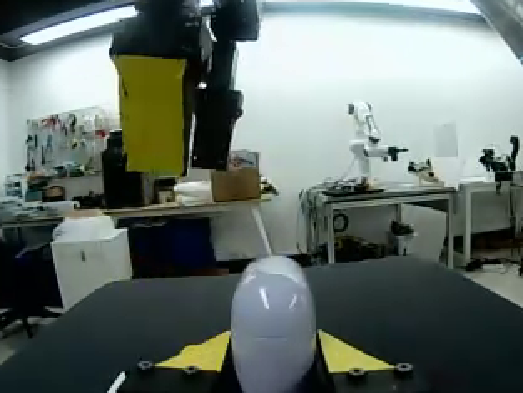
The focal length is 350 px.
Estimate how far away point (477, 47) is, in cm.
308.9
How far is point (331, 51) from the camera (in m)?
3.071
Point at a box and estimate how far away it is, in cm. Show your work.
Position in the image: (239, 183)
Edge pixels: (211, 186), (259, 182)
Span in pixels = √((259 - 211)² + (186 - 182)²) = 48 px
Real span ≈ 34.9 cm
Distance from the camera = focal length · real span / span in pixels = 350 · 34.9 / 48 = 254.5 cm
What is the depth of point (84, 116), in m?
2.985
